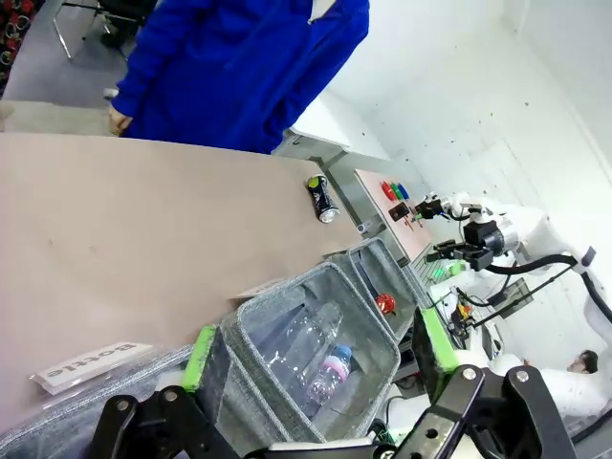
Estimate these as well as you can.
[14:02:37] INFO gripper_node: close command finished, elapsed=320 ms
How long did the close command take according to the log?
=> The close command took 320 ms.
What's the depth to the spot at (x=455, y=157)? (in feet) Round it. Digits only.
=> 10
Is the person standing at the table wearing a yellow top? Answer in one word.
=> No
Tell me: the spot at (x=301, y=421) or the spot at (x=392, y=197), which is nearer the camera?
=> spot at (x=301, y=421)
What is the depth value of the spot seen at (x=322, y=198)? (in feet) Round it. Digits only.
=> 3
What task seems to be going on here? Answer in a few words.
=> Sorting items into bins
Calculate the distance from the spot at (x=455, y=157) to the spot seen at (x=322, y=198). (in feet) Round it. Digits only.
=> 9
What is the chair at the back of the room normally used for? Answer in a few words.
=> Sitting on
